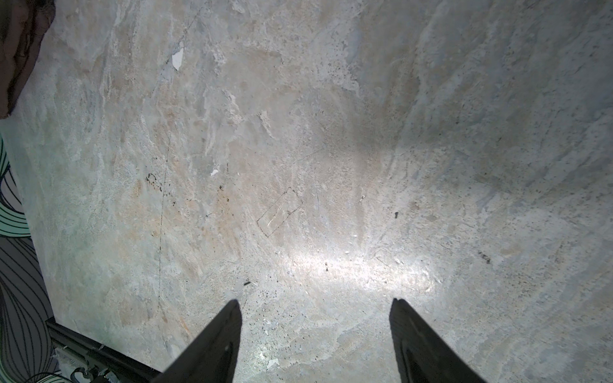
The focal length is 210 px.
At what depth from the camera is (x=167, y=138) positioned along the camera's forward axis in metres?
0.244

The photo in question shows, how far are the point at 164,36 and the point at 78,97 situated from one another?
0.197 m

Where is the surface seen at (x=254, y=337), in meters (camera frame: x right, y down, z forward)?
(-0.068, 0.156, 0.241)

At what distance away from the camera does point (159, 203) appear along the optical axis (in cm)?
27.0

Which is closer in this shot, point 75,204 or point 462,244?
point 462,244

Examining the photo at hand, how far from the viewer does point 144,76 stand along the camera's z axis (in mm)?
242

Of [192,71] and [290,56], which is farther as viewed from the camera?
[192,71]

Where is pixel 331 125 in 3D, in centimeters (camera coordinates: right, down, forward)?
(1.3, -4.6, 16.7)

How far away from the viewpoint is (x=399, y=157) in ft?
0.497

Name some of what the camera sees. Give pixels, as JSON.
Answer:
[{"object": "trousers", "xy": [16, 49]}]

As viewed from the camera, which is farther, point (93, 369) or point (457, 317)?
point (93, 369)

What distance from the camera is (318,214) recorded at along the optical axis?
0.184 m

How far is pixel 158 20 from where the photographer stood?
220 millimetres

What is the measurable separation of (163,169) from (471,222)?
30.7cm

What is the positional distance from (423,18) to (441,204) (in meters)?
0.111

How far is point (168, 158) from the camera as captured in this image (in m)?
0.249

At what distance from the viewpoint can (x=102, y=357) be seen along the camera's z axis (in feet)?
1.354

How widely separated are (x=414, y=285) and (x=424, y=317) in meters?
0.025
